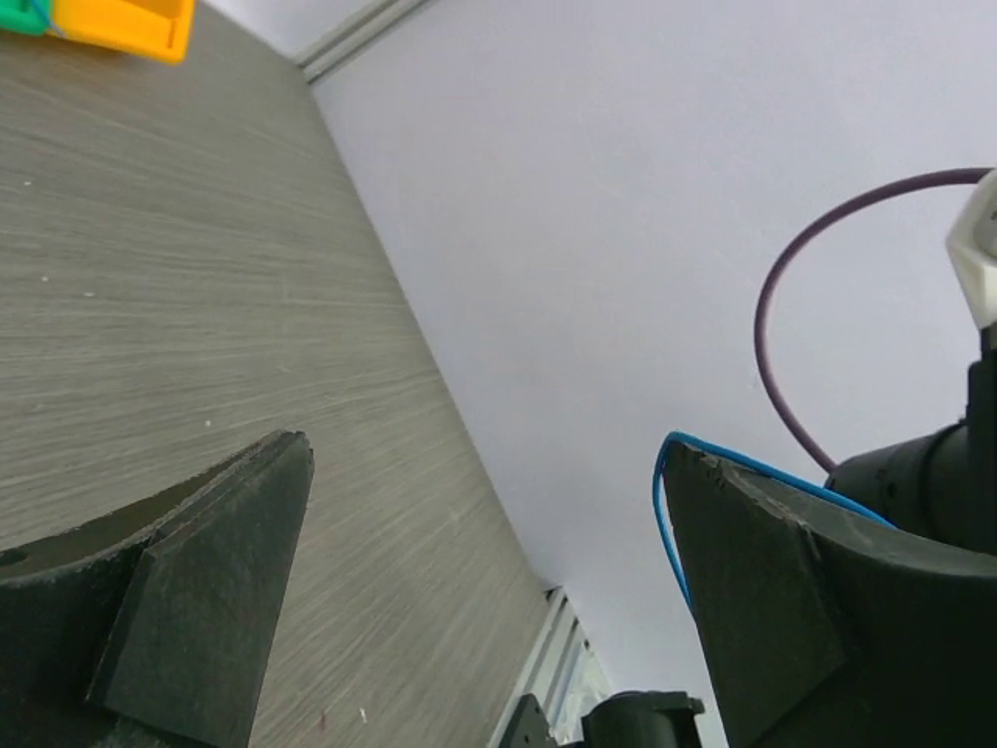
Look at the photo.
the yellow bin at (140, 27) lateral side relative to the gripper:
Left
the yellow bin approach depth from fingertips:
34.2 cm
